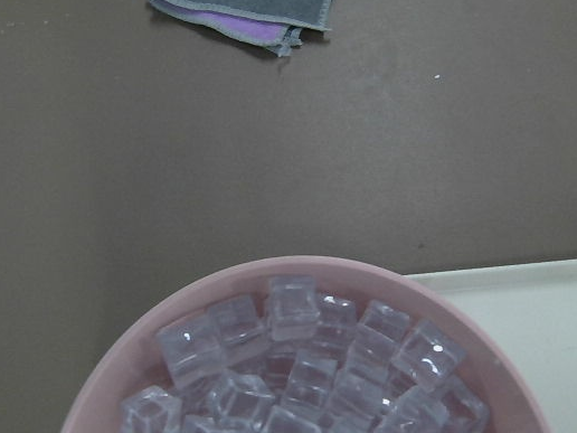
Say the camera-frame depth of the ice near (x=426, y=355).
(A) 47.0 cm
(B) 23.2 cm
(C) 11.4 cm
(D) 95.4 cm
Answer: B
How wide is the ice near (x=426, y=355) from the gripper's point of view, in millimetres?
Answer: 24 mm
